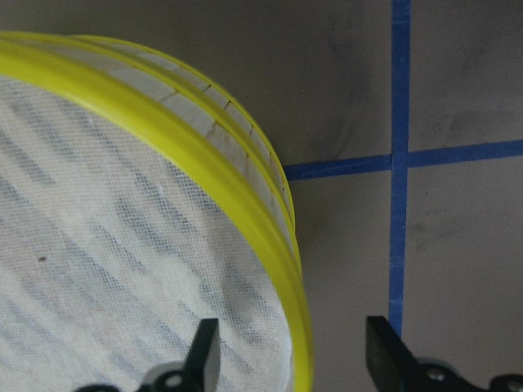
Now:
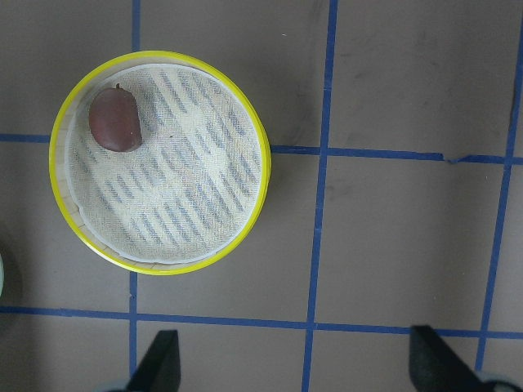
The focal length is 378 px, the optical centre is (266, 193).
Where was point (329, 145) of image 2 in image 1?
[411, 147]
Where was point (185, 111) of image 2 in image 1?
[49, 180]
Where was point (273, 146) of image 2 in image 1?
[291, 168]
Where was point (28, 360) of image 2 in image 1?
out of view
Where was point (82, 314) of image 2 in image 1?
out of view
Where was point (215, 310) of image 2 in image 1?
out of view
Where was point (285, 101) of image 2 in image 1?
[305, 67]
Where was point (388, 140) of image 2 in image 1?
out of view
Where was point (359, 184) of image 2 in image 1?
[474, 214]
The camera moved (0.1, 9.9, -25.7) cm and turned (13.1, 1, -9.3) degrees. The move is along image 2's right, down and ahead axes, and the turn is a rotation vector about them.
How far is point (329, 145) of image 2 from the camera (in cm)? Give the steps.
Match in image 1: (411, 147)
Lens distortion: small
With the camera's turn undone = (411, 147) rotated by (-13.1, -1, 9.3) degrees = (403, 257)
Parallax in y = 257 - 145 = 112 px
Pixels from centre = 257 - 193 = 64 px
Depth = (focal length × move down - pixels from centre × move ahead) / parallax = (378 × 9.9 - 64 × (-25.7)) / 112 = (3742.2 - (-1644.8)) / 112 = 5387 / 112 = 48.1 cm
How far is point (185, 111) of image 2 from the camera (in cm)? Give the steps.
Match in image 1: (49, 180)
Lens distortion: small
With the camera's turn undone = (49, 180) rotated by (-13.1, -1, 9.3) degrees = (36, 231)
Parallax in x = 36 - 185 = -149 px
Pixels from centre = 36 - 266 = -230 px
Depth = (focal length × move right - pixels from centre × move ahead) / parallax = (378 × 0.1 - (-230) × (-25.7)) / (-149) = (37.8 - 5911) / (-149) = -5873.2 / (-149) = 39.4 cm
